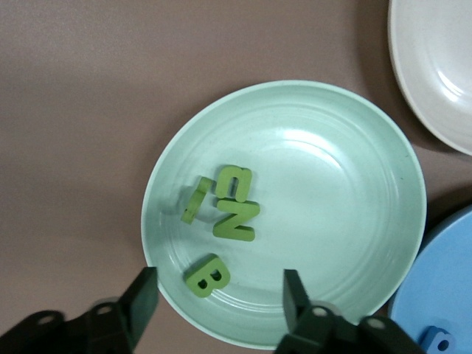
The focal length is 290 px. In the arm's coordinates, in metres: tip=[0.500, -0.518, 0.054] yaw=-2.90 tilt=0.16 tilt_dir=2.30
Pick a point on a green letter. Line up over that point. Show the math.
Green letter: at (228, 228)
Spot straight below the gripper: (219, 247)
Offset right in the picture ≈ 0.008 m
Offset up in the picture ≈ 0.019 m
Picture right, in the arm's axes = (cos(yaw), sin(yaw)) = (cos(-2.90), sin(-2.90)) = (-0.971, -0.239)
Picture up, in the arm's axes = (-sin(yaw), cos(yaw)) = (0.239, -0.971)
Move = offset right × picture right + offset up × picture up = 0.008 × (-0.971, -0.239) + 0.019 × (0.239, -0.971) = (-0.003, -0.020) m
New position = tip + move = (0.500, -0.518) + (-0.003, -0.020) = (0.497, -0.538) m
Length of the move = √((-0.003)² + (-0.020)²) = 0.02022 m
Lined up before the move (within 0.02 m)? 0.02022 ≥ 0.02, so no
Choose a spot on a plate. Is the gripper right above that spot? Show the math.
Plate: at (336, 188)
Spot straight below the gripper: (219, 247)
Offset right in the picture ≈ 0.088 m
Offset up in the picture ≈ 0.042 m
Picture right, in the arm's axes = (cos(yaw), sin(yaw)) = (cos(-2.90), sin(-2.90)) = (-0.971, -0.239)
Picture up, in the arm's axes = (-sin(yaw), cos(yaw)) = (0.239, -0.971)
Move = offset right × picture right + offset up × picture up = 0.088 × (-0.971, -0.239) + 0.042 × (0.239, -0.971) = (-0.075, -0.062) m
New position = tip + move = (0.500, -0.518) + (-0.075, -0.062) = (0.425, -0.580) m
Length of the move = √((-0.075)² + (-0.062)²) = 0.097 m
Lined up (within 0.02 m)? 0.097 ≥ 0.02, so no
